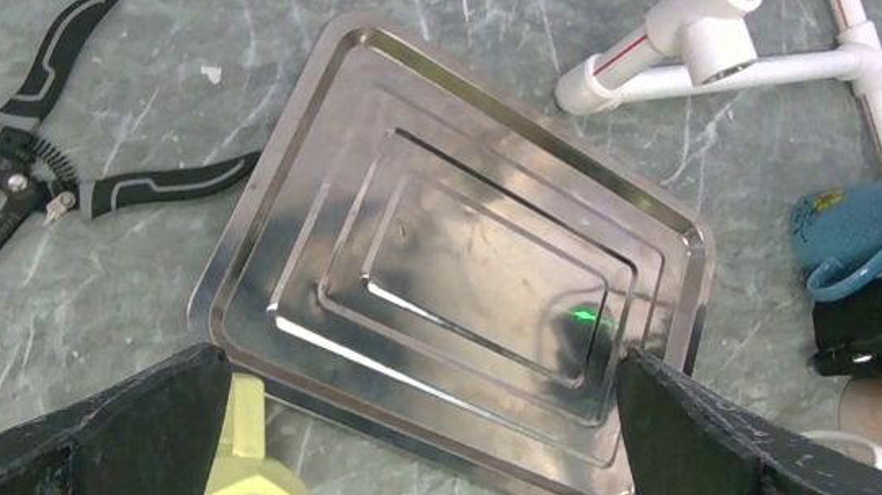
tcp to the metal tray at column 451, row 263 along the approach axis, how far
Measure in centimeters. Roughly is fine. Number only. 23
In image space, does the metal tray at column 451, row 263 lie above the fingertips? yes
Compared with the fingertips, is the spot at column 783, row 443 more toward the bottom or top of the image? bottom
